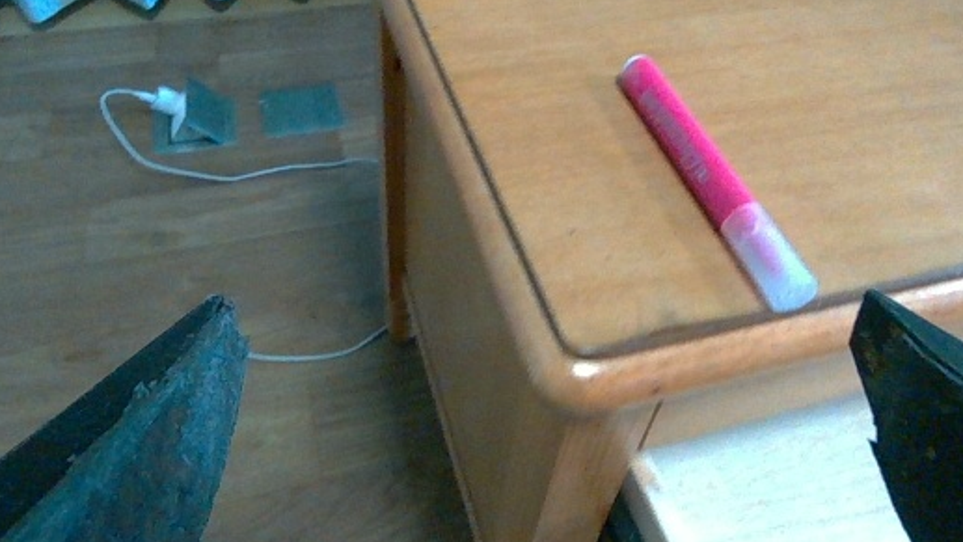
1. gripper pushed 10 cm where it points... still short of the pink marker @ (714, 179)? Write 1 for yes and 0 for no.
1
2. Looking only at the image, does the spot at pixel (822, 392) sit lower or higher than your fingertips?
The spot at pixel (822, 392) is lower in the image.
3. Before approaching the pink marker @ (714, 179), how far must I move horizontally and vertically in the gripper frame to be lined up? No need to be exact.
To center the pink marker @ (714, 179) on the tool axis, the gripper moves 9 cm right and 8 cm down.
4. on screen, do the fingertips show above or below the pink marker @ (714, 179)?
In the picture, the fingertips are below the pink marker @ (714, 179).
